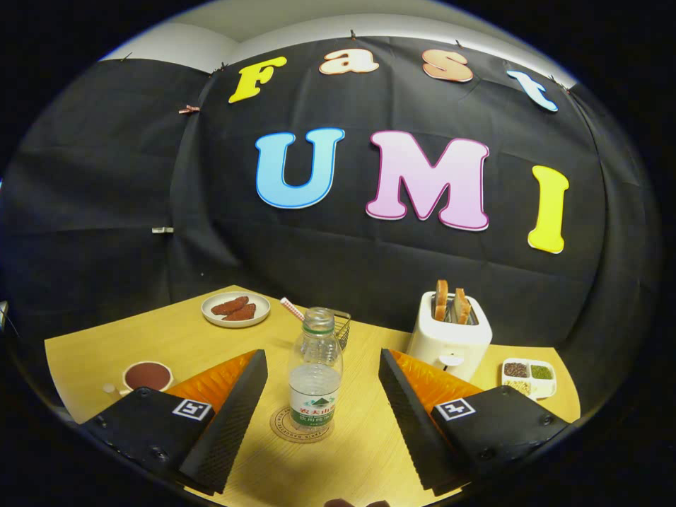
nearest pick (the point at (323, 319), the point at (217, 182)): point at (323, 319)
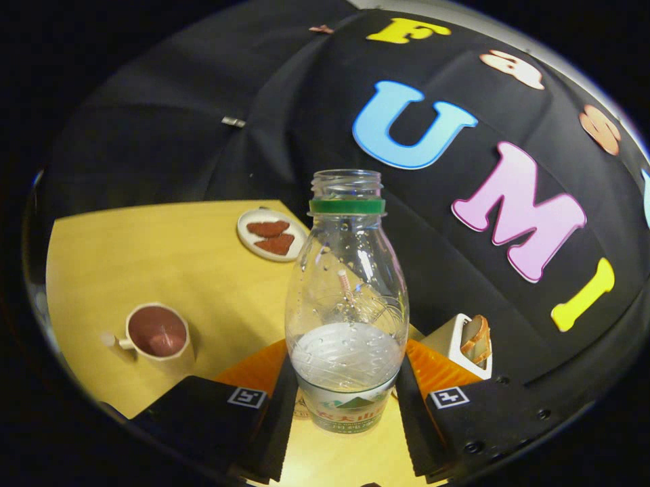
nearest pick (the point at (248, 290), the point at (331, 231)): point at (331, 231)
